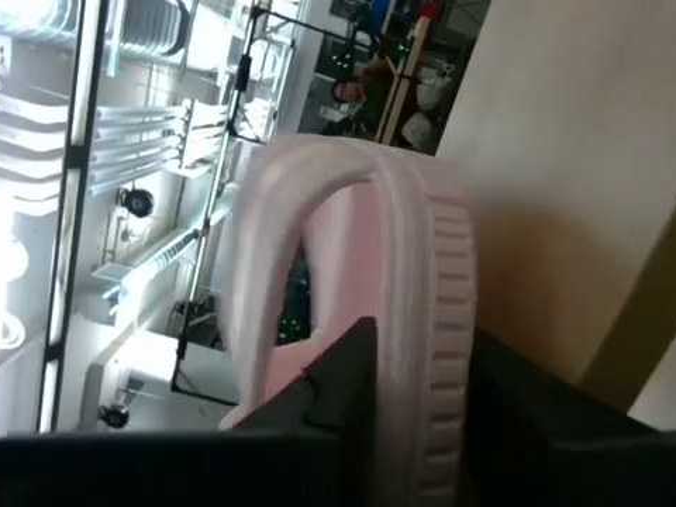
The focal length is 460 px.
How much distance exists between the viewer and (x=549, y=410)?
0.198ft

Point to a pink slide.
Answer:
(382,295)

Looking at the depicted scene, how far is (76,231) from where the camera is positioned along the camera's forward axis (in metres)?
2.593

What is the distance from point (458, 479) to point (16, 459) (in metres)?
0.067

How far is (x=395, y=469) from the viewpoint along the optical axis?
77mm

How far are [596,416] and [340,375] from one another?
1.49 inches

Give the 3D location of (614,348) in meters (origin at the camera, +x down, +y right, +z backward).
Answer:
(0.016, 0.047, -0.074)

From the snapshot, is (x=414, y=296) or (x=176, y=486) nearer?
(x=176, y=486)

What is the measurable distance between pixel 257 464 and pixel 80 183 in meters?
2.833

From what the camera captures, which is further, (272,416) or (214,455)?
(272,416)

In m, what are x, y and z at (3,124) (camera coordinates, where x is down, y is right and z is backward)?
(-0.699, -1.809, -2.601)

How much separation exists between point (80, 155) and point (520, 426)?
9.104ft

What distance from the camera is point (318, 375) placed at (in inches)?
2.94

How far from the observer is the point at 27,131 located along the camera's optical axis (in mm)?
2608

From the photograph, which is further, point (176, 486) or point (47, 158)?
point (47, 158)

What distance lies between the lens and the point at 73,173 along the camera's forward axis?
2438 millimetres

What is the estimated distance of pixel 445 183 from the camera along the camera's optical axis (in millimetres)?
91

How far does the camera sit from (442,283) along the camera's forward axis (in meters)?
0.081
